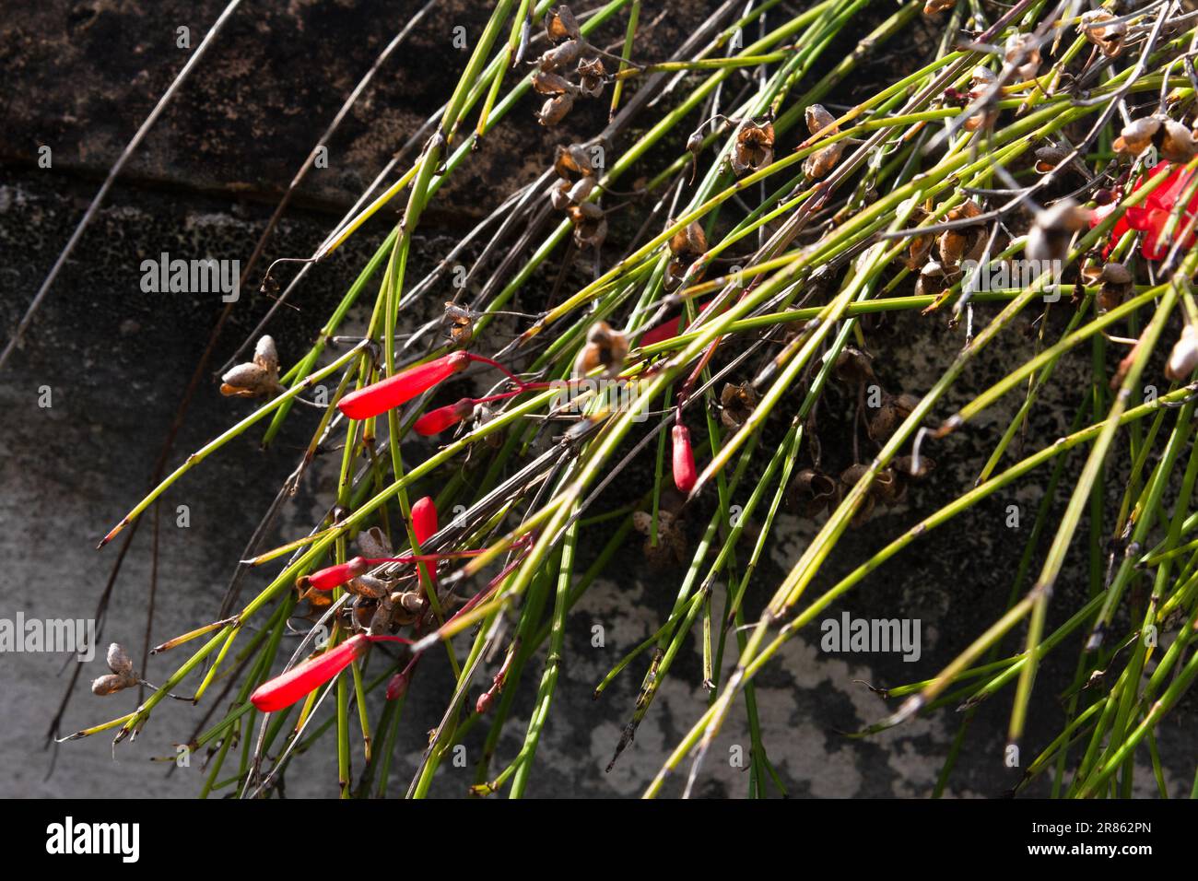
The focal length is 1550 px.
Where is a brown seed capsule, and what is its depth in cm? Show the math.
Location: (1157, 138)
Edge pixels: (1119, 135), (1197, 143)
Size in pixels = sqrt((1197 - 1119)**2 + (143 - 135)**2) = 78 px
Real size ~ 1.1 cm
Depth = focal length * real size / size in pixels = 1550 * 1.1 / 78 = 21.9 cm
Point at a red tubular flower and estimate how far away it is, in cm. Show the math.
Location: (312, 673)
Edge pixels: (254, 705), (400, 637)
Size in pixels = sqrt((400 - 254)**2 + (705 - 637)**2) = 161 px
Real size ~ 2.5 cm
Depth = focal length * real size / size in pixels = 1550 * 2.5 / 161 = 24.1 cm
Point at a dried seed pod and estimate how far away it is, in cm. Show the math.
Location: (827, 152)
Edge pixels: (821, 104), (822, 178)
Size in pixels = sqrt((822 - 821)**2 + (178 - 104)**2) = 74 px
Real size ~ 1.2 cm
Depth = focal length * real size / size in pixels = 1550 * 1.2 / 74 = 25.1 cm
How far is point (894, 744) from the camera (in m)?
0.335
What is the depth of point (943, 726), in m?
0.336
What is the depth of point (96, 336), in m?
0.320
